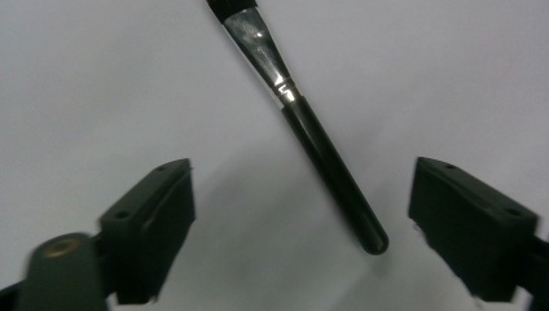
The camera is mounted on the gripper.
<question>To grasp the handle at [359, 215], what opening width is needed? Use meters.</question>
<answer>0.011 meters</answer>
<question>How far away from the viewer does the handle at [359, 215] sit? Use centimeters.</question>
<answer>11.9 centimeters</answer>
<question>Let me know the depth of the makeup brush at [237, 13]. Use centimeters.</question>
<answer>12.3 centimeters</answer>
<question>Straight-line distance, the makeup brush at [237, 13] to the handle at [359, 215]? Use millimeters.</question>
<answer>103 millimeters</answer>
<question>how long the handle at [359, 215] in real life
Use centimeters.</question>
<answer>7.5 centimeters</answer>
